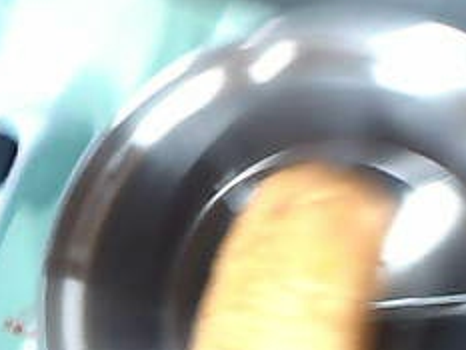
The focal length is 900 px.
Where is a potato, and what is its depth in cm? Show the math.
Position in the image: (283, 315)
Endpoints: (201, 298), (372, 337)
Apparent span = √((372 − 201)² + (337 − 298)²) = 175 px
True span ≈ 5.2 cm
Depth = focal length × true span / apparent span = 900 × 5.2 / 175 = 26.7 cm
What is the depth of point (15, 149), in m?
0.290
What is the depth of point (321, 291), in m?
0.251
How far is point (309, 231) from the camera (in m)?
0.255
